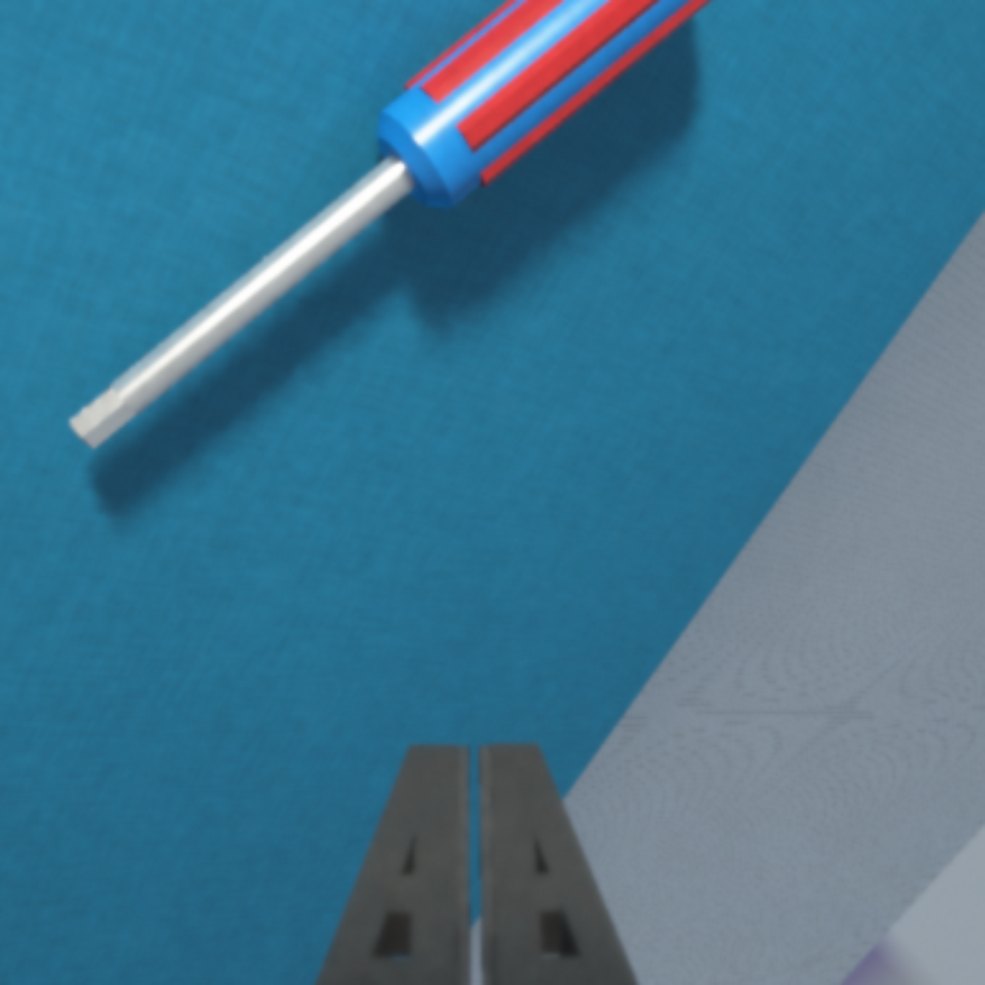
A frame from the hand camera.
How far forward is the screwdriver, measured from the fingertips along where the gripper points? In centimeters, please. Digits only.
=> 13
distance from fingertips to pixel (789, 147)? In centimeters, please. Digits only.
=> 22
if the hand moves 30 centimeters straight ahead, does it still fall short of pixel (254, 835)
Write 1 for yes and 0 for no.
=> 0
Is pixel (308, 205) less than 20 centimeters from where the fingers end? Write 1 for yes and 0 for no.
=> 1
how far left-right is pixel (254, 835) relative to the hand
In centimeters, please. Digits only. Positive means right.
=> -6
